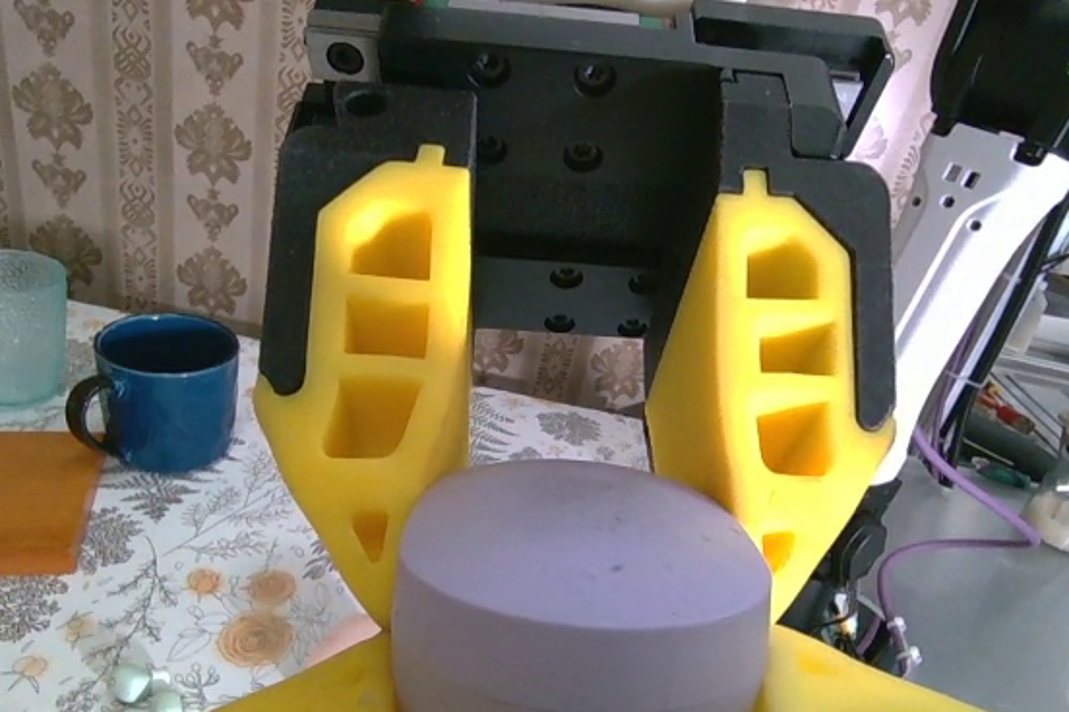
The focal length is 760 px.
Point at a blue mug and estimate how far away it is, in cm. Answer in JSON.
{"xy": [171, 389], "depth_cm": 48.4}
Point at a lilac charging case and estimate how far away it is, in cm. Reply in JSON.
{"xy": [581, 652], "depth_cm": 6.1}
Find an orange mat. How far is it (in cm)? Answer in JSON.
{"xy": [10, 496], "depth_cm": 45.2}
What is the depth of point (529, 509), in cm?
8.1
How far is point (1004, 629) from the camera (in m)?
0.597
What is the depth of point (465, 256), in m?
0.102
